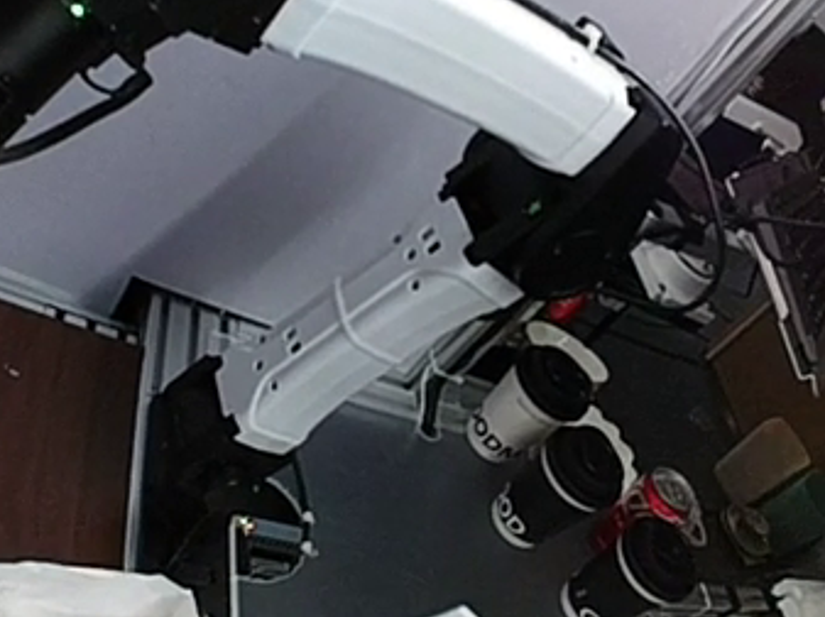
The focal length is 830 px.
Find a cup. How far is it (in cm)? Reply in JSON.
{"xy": [576, 476], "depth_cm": 72.8}
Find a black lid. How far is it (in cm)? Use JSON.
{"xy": [554, 378], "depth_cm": 80.7}
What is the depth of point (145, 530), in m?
0.548
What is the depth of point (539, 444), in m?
0.812
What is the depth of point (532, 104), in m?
0.352
